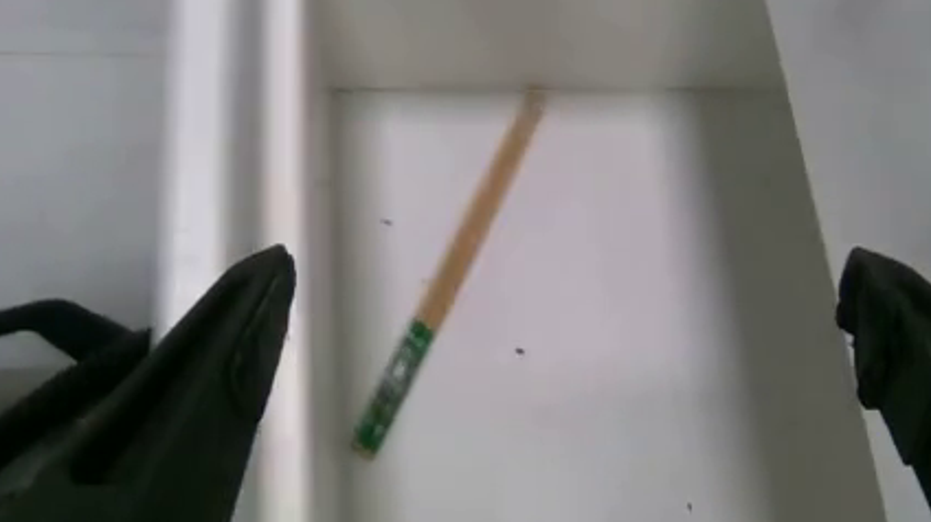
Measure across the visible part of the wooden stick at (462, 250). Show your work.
Real size ≈ 23.3 cm
Edges: (360, 453), (541, 95)
Size in the image = √((541 - 360)² + (453 - 95)²) = 401 px
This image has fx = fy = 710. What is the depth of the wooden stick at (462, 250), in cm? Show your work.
Depth = focal length · real size / size in the image = 710 · 23.3 / 401 = 41.3 cm
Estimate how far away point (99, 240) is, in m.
0.78
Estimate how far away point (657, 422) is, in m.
0.39
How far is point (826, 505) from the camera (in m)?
0.38
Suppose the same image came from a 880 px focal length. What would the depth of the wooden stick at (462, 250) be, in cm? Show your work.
Depth = focal length · real size / size in the image = 880 · 23.3 / 401 = 51.1 cm
